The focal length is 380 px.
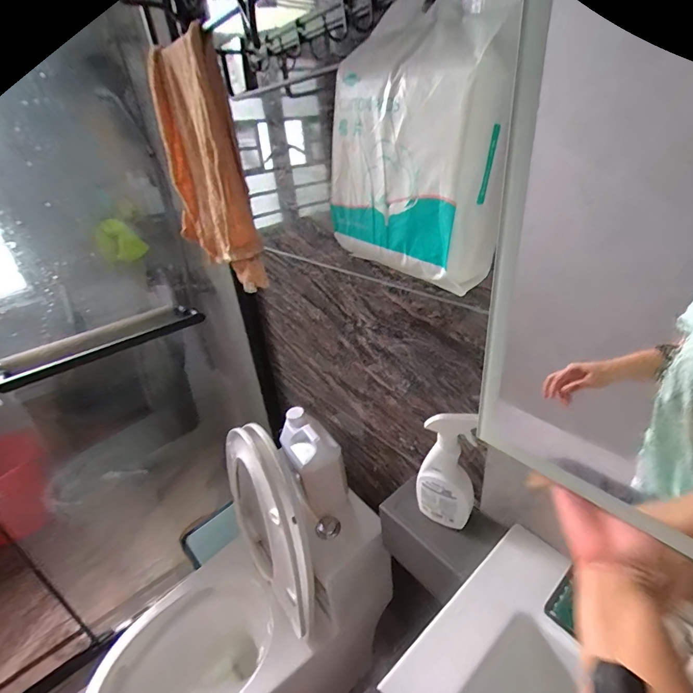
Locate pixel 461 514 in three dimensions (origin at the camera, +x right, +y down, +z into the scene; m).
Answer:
(0.202, 0.294, 0.660)

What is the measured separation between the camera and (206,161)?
1.924 ft

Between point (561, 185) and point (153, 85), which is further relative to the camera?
point (561, 185)

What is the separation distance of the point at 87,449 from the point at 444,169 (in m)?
1.753

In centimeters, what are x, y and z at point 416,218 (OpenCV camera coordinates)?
(7.5, -13.6, 40.2)

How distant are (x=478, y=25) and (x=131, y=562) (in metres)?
1.851

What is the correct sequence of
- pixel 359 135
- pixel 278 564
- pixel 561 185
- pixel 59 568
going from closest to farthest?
1. pixel 359 135
2. pixel 278 564
3. pixel 561 185
4. pixel 59 568

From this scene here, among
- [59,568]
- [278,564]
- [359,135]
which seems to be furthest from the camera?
[59,568]

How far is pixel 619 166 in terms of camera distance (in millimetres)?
1212

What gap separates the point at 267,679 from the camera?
829 mm

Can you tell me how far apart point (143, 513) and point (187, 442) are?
340 mm

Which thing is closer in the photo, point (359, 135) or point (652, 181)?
point (359, 135)

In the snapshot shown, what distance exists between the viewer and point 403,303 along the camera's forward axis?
0.659 meters

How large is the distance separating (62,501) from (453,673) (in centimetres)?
150.5

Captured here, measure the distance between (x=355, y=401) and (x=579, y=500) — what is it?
1.987 feet

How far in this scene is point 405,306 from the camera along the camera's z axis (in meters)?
0.656

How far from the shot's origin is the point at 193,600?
102.2 centimetres

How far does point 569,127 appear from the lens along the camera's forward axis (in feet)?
3.875

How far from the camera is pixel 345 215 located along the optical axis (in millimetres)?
490

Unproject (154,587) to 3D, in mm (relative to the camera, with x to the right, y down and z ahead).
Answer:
(-710, 889, 1393)

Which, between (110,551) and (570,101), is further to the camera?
(110,551)

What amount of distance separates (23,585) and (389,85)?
1916mm

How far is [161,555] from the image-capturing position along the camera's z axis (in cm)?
148.6
